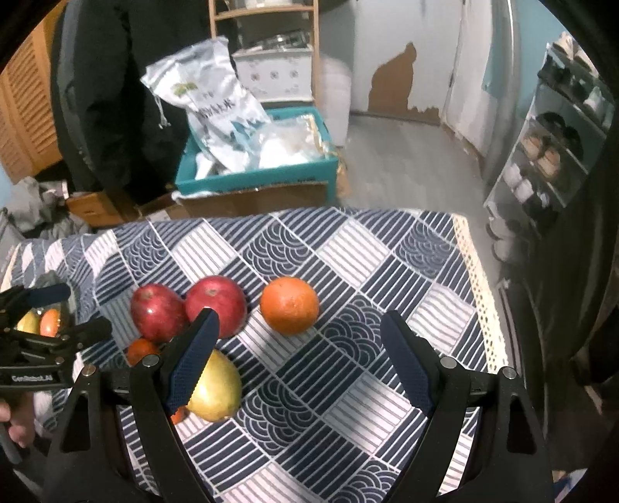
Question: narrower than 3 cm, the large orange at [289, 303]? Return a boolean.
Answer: False

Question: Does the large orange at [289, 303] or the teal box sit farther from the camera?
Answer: teal box

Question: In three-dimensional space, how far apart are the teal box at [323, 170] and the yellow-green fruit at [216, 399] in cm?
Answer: 43.9

